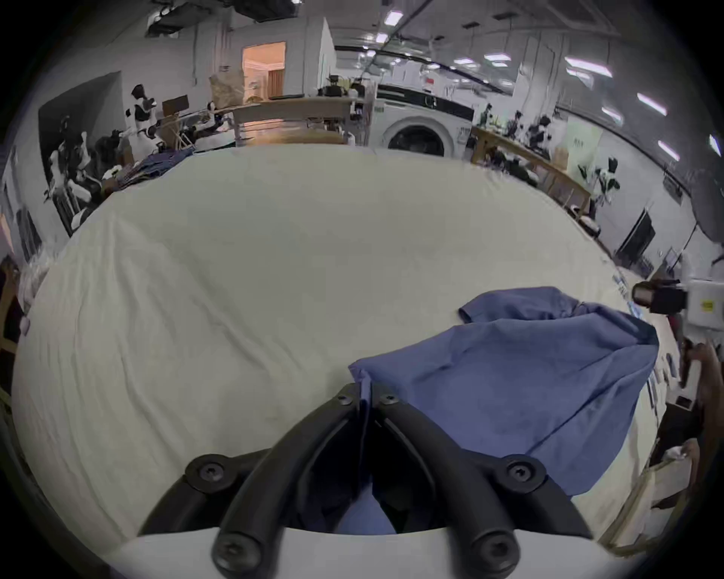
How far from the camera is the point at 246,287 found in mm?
196

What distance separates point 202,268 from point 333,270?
156 millimetres

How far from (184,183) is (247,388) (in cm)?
52.4

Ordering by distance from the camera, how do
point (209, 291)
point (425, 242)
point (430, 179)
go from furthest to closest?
point (430, 179) > point (425, 242) > point (209, 291)

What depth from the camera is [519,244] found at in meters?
0.33

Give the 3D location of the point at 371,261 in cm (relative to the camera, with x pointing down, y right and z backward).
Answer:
(-3.2, 1.1, -24.4)

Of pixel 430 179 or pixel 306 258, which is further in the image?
pixel 430 179

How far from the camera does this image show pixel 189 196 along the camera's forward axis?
0.31 m

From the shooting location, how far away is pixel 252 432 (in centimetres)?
11.8

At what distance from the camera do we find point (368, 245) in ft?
0.86

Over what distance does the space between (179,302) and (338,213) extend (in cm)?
24.0

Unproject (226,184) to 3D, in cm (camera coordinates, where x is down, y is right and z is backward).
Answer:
(-22.0, -28.1, -35.4)

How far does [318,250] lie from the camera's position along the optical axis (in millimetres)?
245

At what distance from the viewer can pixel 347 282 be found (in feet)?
0.72

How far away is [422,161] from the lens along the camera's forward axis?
610 mm

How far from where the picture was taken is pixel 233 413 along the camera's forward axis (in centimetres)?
12.3

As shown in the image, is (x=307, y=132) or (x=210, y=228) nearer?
(x=210, y=228)

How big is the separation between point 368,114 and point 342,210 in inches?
40.92

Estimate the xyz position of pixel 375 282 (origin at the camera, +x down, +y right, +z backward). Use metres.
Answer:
(-0.008, 0.014, -0.224)

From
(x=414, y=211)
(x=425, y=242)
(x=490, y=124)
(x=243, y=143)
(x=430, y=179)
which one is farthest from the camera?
(x=490, y=124)

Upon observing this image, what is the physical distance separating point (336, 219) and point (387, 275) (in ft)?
0.40

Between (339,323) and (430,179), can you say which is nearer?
(339,323)

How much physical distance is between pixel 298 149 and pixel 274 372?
664 millimetres
